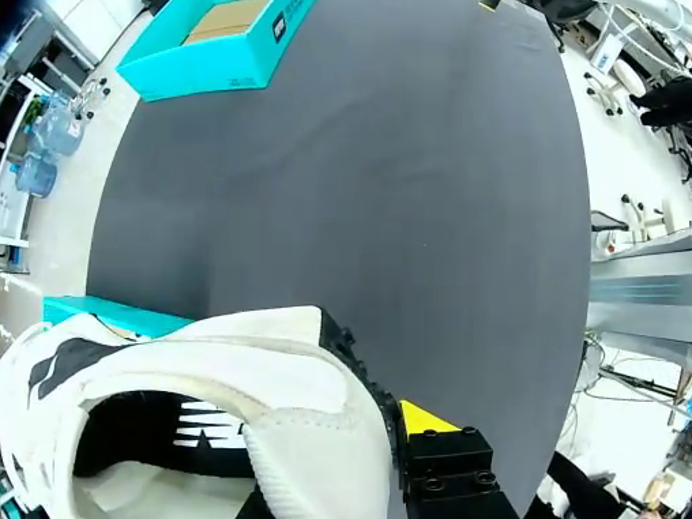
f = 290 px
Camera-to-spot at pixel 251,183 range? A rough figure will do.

42 cm

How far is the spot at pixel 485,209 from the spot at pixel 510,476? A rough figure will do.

50 cm

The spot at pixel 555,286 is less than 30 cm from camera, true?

nope

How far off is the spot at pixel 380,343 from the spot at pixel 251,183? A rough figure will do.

31 cm

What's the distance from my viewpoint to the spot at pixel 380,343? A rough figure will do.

39 cm

